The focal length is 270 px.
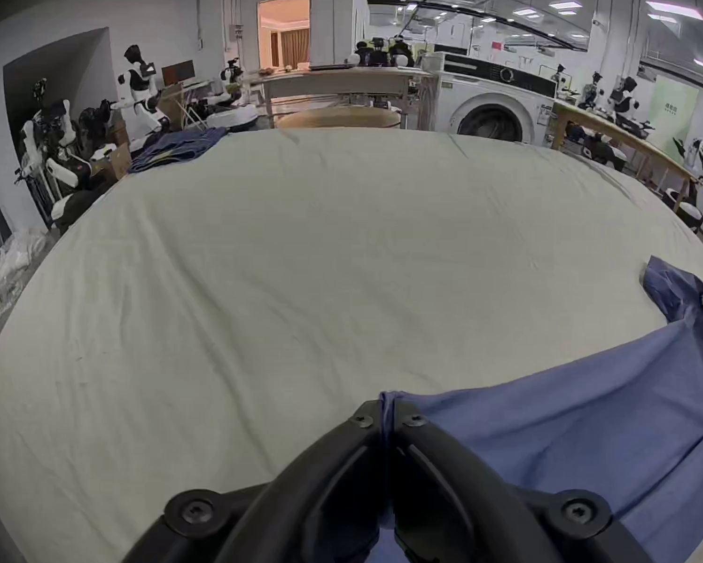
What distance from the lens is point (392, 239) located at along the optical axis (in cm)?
32.0

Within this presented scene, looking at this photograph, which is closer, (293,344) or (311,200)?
(293,344)

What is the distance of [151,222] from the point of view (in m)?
0.375

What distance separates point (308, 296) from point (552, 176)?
0.656m

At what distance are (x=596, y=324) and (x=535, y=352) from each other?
10.8 centimetres

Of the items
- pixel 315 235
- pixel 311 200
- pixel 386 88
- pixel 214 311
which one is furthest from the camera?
pixel 386 88

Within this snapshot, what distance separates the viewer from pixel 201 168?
0.527 meters

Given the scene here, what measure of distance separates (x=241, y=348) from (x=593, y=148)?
467.6 cm

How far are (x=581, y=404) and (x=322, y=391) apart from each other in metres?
0.202

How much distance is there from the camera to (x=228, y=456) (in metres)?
0.157

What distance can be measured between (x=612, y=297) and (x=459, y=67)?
1114mm

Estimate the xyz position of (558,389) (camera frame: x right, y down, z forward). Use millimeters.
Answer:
(146, 78, 143)

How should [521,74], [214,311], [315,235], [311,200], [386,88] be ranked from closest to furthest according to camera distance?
1. [214,311]
2. [315,235]
3. [311,200]
4. [521,74]
5. [386,88]

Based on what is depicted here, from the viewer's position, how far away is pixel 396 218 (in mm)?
351

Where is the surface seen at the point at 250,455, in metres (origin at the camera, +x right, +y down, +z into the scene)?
(-0.076, 0.123, 0.159)

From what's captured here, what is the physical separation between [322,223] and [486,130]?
1163 millimetres

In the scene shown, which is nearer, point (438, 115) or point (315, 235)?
point (315, 235)

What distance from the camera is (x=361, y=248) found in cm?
30.9

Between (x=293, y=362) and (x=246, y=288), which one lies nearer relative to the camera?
(x=293, y=362)

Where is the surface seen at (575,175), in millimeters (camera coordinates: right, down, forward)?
(619, -308, 533)

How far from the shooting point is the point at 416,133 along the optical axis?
70.3 centimetres

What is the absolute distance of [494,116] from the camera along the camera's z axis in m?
0.978

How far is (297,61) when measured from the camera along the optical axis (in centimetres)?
441.2
